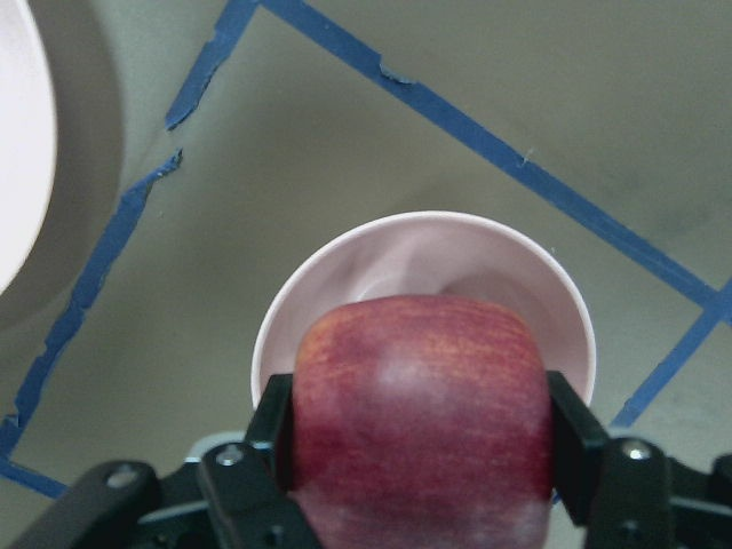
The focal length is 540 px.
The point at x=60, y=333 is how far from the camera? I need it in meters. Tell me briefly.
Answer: Maybe 0.227 meters.
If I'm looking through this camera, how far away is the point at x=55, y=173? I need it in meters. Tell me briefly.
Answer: About 0.209 meters.
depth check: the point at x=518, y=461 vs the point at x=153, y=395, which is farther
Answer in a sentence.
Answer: That's the point at x=153, y=395.
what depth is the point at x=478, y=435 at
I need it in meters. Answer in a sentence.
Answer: Its depth is about 0.124 meters.
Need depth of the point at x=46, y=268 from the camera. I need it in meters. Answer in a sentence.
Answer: It's 0.219 meters away.
